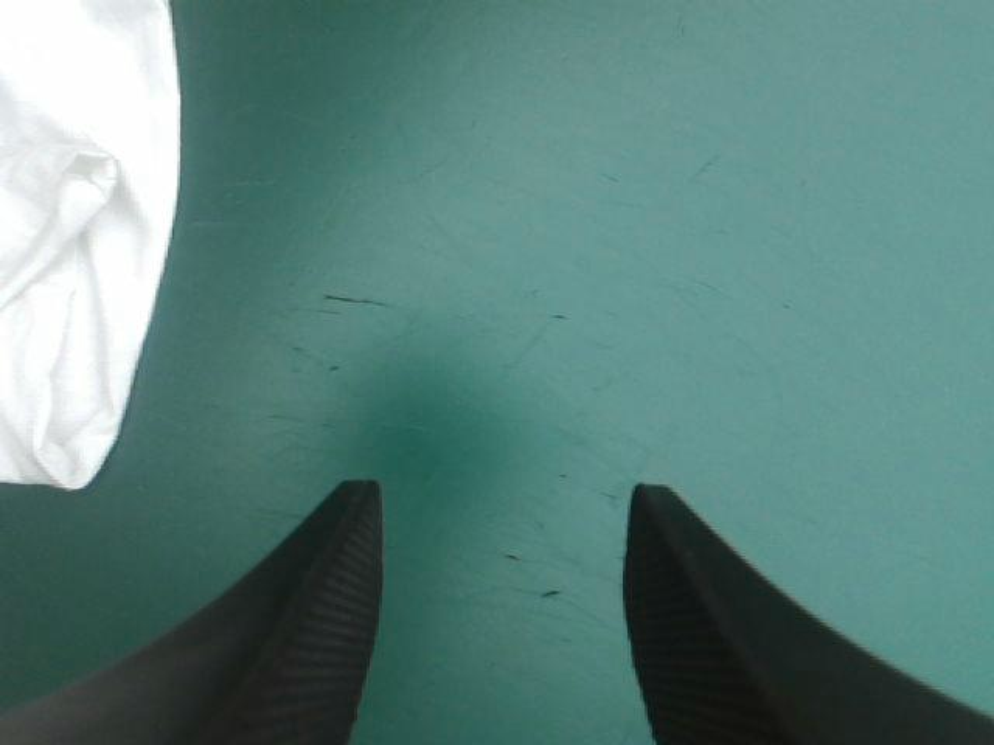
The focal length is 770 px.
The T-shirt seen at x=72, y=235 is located 19 centimetres from the end effector's fingertips.
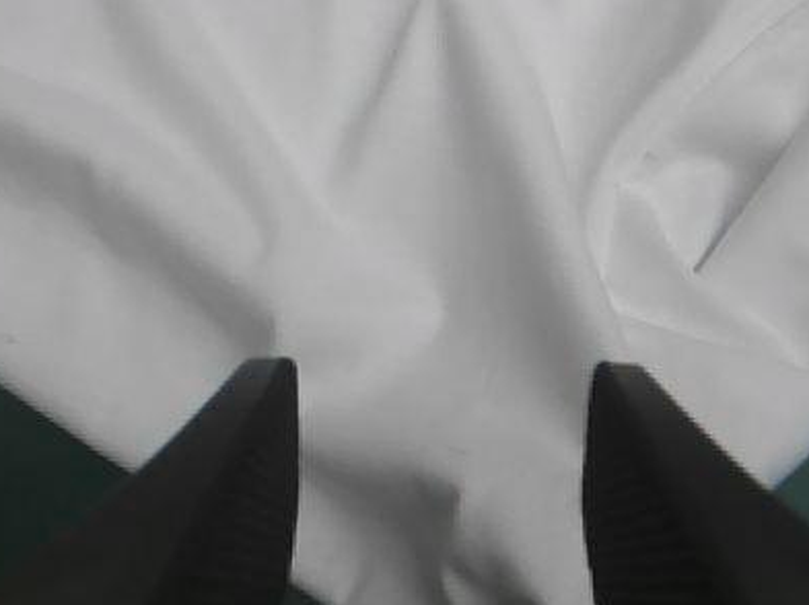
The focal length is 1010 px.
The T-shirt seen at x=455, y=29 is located 18 centimetres from the end effector's fingertips.
